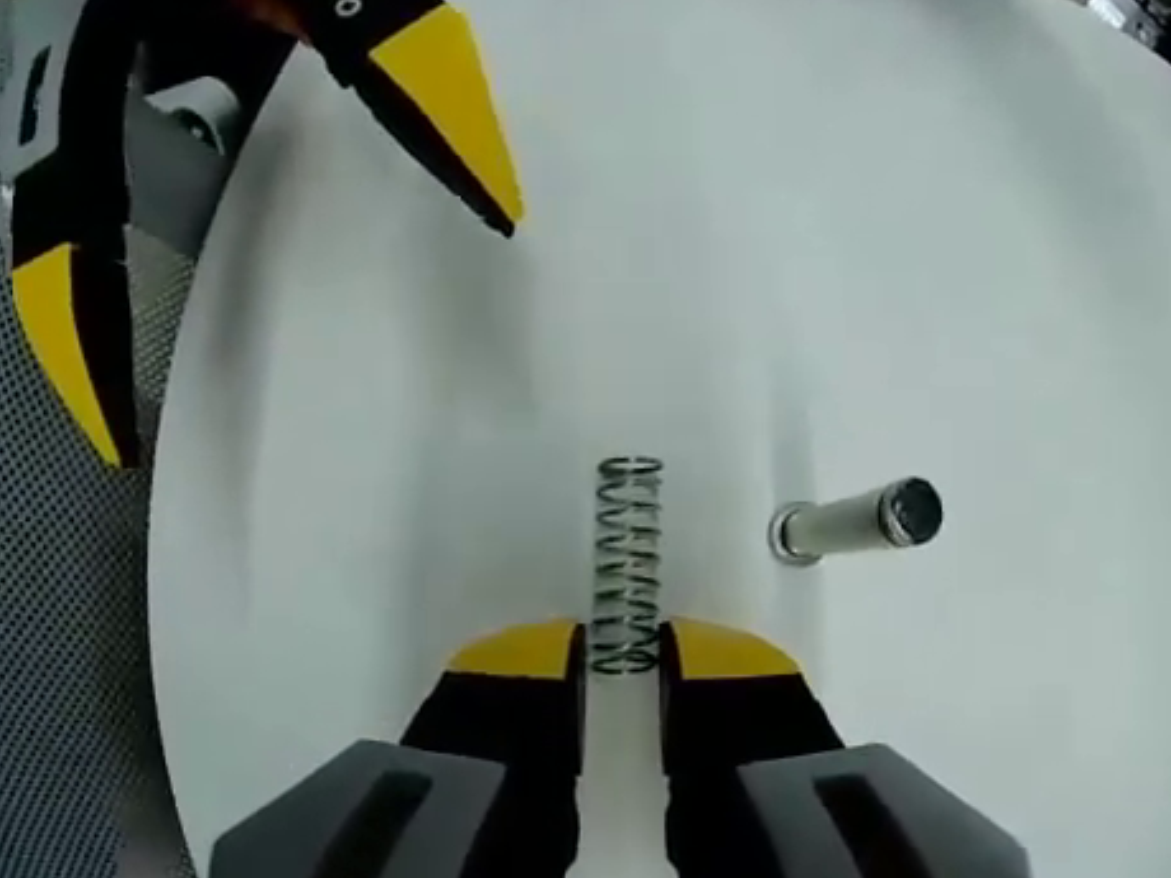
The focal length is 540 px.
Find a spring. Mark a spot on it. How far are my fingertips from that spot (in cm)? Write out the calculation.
Where the fingertips would meet: pixel (620, 635), depth: about 12.5 cm
Spring: pixel (632, 538), depth: about 12.3 cm
Forward = object depth - fingertip depth = 12.3 - 12.5 = -0.2 cm
Right of the fingertips: about 0.3 cm
Down from the fingertips: about -2.7 cm
Distance = sqrt(forward^2 + right^2 + down^2) = sqrt((-0.2)^2 + 0.3^2 + (-2.7)^2) = 2.7 cm
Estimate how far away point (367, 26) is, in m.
0.084
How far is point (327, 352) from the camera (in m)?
0.146
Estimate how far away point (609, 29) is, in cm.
19.5
